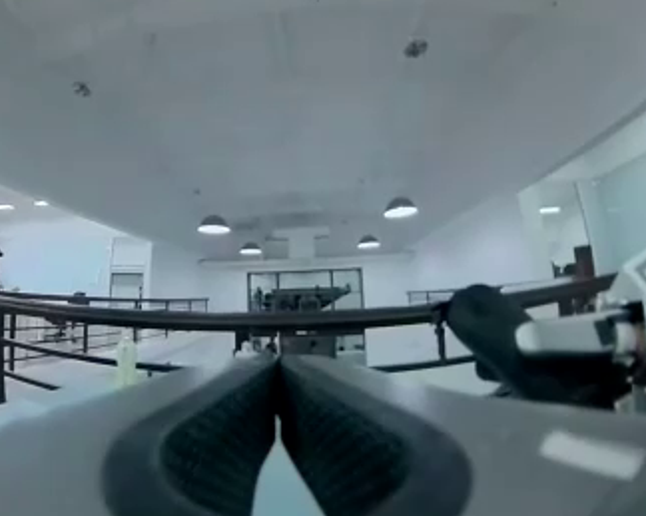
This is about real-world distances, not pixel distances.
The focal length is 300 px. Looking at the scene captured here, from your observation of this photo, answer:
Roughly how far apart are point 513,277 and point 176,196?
619.7cm

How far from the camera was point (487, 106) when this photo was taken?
371.2cm

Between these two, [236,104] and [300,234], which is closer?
[236,104]

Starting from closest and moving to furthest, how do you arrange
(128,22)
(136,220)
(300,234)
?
(128,22) → (136,220) → (300,234)

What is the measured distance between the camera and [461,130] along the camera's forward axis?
14.600 feet

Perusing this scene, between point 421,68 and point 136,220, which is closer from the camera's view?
point 421,68

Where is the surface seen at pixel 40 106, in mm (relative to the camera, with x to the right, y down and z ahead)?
(-3130, -1616, 2189)

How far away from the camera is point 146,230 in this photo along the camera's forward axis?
4.950 m

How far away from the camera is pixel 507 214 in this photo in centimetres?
439.4

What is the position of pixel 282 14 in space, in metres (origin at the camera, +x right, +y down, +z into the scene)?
(-0.314, -2.286, 2.263)

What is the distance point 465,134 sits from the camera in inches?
174.25

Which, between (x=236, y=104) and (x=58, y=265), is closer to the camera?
(x=236, y=104)

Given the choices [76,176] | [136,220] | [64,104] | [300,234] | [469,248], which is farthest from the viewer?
[300,234]

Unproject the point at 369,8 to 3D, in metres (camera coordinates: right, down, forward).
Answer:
(0.536, -2.324, 2.291)

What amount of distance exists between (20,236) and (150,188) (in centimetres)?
406.5

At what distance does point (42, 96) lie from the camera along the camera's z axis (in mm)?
2162

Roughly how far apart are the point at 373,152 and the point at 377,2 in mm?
2776

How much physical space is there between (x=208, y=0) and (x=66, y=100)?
86.60 inches

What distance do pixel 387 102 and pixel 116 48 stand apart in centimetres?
341.8

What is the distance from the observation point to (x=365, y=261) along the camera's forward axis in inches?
312.07

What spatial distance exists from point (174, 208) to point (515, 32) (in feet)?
20.714

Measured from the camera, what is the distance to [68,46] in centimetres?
196.3

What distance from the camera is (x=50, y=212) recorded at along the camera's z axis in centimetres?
523.2
